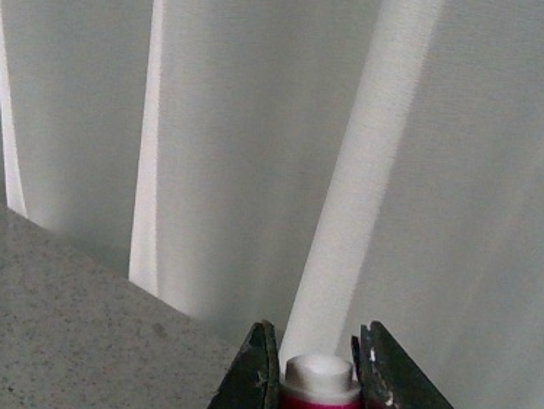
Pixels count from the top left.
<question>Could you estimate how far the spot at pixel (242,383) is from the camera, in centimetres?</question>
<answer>Looking through the camera, the spot at pixel (242,383) is about 8.0 centimetres away.</answer>
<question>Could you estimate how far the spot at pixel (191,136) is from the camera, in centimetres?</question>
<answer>Looking through the camera, the spot at pixel (191,136) is about 37.1 centimetres away.</answer>
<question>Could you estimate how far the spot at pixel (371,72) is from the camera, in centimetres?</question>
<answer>Looking through the camera, the spot at pixel (371,72) is about 27.8 centimetres away.</answer>
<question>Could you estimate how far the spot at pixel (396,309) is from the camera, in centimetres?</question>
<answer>Looking through the camera, the spot at pixel (396,309) is about 34.5 centimetres away.</answer>
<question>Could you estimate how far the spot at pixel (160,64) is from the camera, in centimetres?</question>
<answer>Looking through the camera, the spot at pixel (160,64) is about 34.7 centimetres away.</answer>
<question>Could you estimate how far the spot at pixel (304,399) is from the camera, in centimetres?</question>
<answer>Looking through the camera, the spot at pixel (304,399) is about 8.7 centimetres away.</answer>
